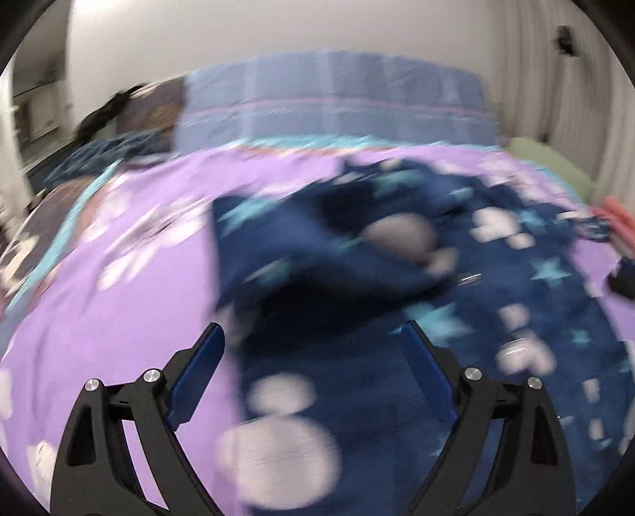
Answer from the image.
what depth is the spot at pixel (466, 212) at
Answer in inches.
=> Maybe 11.9 inches.
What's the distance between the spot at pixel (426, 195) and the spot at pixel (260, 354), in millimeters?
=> The distance is about 287 millimeters.
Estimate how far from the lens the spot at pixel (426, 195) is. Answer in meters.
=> The depth is 0.307 meters.
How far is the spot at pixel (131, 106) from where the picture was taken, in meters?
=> Maybe 0.754 meters.
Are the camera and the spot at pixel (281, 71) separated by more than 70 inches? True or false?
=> False.
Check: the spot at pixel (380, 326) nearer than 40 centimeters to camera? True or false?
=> True.
